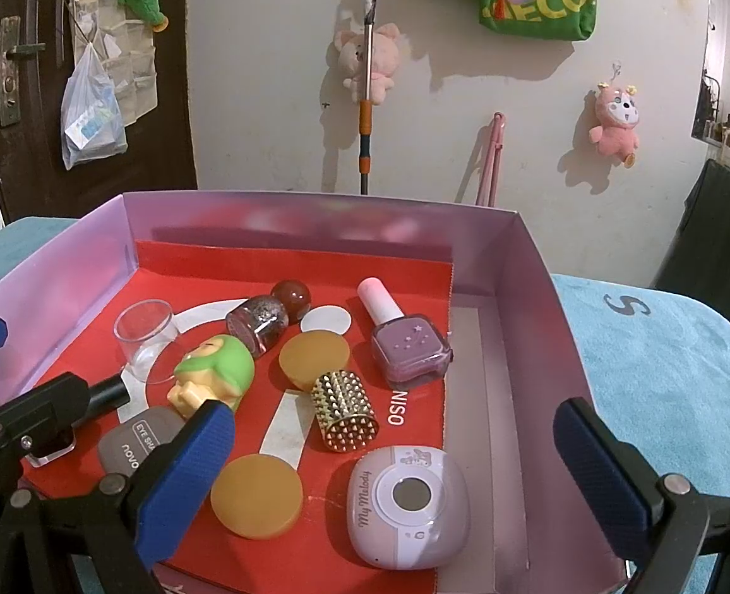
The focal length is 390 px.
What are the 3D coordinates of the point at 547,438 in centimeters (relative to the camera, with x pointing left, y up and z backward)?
(-7.3, -5.8, -13.6)

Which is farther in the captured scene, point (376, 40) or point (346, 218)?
point (376, 40)

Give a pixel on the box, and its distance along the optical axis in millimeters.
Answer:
(550, 321), 156 millimeters

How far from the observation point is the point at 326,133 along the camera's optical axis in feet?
3.859

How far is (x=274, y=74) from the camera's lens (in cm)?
109.0

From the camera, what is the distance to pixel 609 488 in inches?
2.66

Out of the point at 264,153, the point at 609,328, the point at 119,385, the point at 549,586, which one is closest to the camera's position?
the point at 549,586

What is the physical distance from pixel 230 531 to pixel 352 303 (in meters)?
0.162

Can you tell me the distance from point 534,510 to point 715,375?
195mm

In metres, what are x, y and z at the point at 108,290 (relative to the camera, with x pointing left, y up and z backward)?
(0.212, 0.004, -0.269)

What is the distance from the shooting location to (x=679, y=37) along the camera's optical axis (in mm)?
691

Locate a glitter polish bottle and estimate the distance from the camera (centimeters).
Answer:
[266,321], 21.5 centimeters

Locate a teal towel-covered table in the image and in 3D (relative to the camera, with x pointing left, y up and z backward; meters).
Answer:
(676, 390), at (-0.200, -0.063, -0.186)

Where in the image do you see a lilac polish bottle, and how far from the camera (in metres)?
(408, 346), 0.199 metres

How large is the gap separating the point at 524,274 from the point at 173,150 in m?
1.346

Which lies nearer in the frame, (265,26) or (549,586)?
(549,586)

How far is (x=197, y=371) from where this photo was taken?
0.167 meters

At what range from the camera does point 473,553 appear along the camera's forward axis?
0.127 m

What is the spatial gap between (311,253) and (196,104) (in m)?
1.286

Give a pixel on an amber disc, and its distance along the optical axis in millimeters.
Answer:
(257, 495), 134 millimeters

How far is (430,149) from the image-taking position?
44.62 inches

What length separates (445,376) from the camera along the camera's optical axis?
206mm
